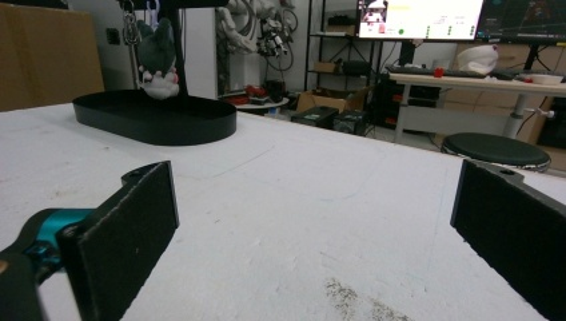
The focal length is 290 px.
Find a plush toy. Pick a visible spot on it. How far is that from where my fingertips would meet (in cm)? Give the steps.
Where the fingertips would meet: at (305, 182), depth ≈ 11.2 cm
Plush toy: at (156, 47), depth ≈ 45.5 cm
Ahead = object depth − fingertip depth = 45.5 − 11.2 = 34.3 cm
Right of the fingertips ≈ -20.7 cm
Down from the fingertips ≈ -18.7 cm
Straight-line distance = √(ahead² + right² + down²) = √(34.3² + (-20.7)² + (-18.7)²) = 44.2 cm
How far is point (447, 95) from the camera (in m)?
2.125
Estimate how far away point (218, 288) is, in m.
0.166
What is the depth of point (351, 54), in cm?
309.2
